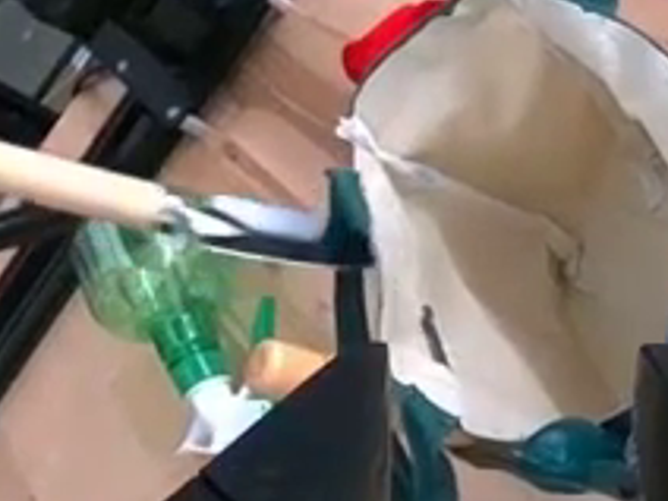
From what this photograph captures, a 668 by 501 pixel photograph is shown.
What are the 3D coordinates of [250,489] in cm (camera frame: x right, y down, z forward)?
(-0.6, 1.7, 7.3)

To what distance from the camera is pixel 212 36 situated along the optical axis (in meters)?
0.742

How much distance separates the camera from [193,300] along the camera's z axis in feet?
1.992

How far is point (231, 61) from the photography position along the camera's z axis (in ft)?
2.447

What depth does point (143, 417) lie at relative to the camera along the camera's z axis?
0.660 metres

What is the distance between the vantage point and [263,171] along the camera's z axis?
676 mm

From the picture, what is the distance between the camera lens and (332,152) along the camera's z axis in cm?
63.5

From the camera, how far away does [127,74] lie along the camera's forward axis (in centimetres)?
77.6

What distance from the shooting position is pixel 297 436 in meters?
0.082

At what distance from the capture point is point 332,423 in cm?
8.5
